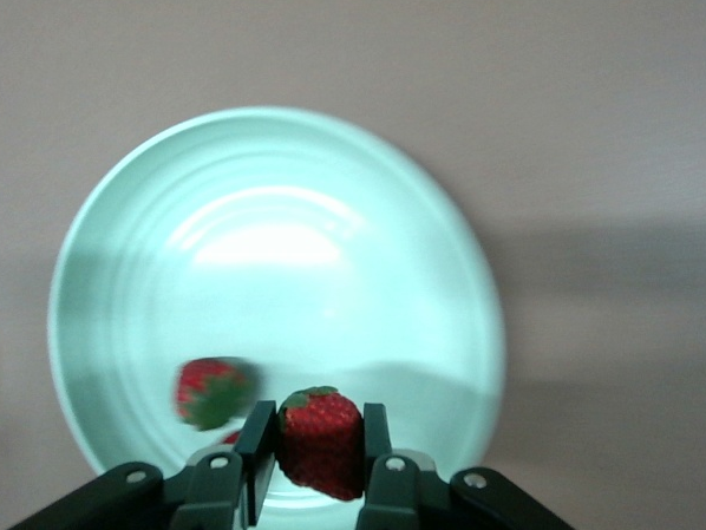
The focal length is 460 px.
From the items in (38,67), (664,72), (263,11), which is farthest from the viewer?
(38,67)

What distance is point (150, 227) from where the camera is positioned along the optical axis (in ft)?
0.692

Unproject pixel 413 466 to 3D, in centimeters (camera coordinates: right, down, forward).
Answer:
(1.6, 5.2, 11.7)

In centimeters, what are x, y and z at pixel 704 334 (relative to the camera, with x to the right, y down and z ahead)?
(14.2, 2.8, 18.4)

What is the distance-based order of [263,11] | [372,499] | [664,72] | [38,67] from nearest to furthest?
[372,499] < [664,72] < [263,11] < [38,67]

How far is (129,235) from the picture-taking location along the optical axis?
0.211 m

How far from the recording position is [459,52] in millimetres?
192

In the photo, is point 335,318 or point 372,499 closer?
point 372,499

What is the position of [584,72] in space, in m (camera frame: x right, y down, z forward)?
(0.093, -0.077, 0.185)

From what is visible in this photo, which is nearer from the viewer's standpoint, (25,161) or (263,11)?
(263,11)

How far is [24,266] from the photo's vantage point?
239 millimetres

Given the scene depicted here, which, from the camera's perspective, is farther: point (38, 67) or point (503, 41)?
point (38, 67)

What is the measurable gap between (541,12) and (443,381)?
0.156 m

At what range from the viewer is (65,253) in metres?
0.205

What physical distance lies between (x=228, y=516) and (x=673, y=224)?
191mm

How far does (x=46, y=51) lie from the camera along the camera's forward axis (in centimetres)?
22.6

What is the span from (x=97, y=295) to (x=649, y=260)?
24.4cm

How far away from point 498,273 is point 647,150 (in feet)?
0.246

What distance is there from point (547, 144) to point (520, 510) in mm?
144

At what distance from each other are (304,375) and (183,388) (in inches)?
2.13

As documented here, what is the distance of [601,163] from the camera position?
18.6 cm

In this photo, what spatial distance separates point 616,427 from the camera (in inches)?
7.58

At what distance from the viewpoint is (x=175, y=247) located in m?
0.212
